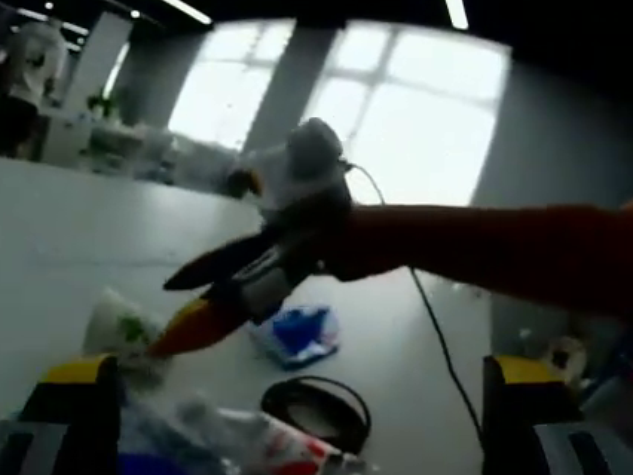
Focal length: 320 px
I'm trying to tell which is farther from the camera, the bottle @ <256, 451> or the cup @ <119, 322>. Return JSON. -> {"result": "cup"}
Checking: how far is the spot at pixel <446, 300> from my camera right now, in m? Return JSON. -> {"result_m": 1.11}
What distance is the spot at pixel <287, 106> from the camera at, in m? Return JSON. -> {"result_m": 3.04}
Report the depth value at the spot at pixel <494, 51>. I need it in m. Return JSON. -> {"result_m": 2.01}
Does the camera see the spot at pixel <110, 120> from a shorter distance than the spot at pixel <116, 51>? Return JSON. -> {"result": true}
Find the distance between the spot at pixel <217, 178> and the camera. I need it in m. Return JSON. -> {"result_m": 2.59}
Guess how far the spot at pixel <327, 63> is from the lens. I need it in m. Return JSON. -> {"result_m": 2.82}
